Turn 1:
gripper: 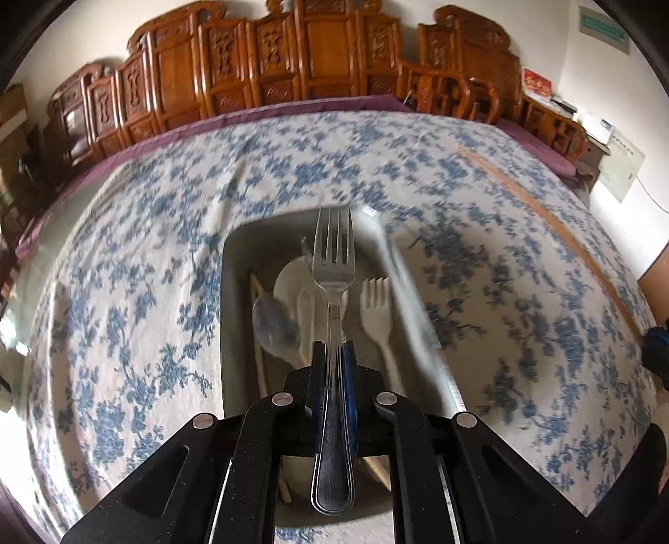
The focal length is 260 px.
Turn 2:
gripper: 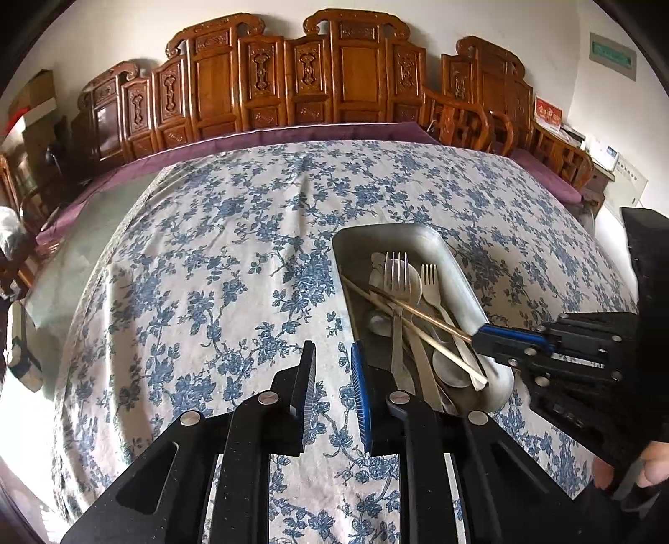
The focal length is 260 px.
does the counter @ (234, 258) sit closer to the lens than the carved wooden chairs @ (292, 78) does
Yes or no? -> Yes.
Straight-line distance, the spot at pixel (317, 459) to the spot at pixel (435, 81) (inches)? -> 61.3 inches.
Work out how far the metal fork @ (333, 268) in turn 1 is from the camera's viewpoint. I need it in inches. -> 6.3 inches.
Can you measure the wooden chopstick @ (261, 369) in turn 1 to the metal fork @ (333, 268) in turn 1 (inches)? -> 3.6 inches.
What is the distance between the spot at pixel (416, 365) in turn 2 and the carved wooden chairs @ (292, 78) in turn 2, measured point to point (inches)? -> 50.3 inches.
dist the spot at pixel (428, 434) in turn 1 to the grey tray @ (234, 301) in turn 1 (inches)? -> 5.9 inches.
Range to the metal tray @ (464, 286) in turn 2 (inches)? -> 8.9 inches.
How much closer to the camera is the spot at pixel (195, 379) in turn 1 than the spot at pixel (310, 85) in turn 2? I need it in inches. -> 30.3 inches.
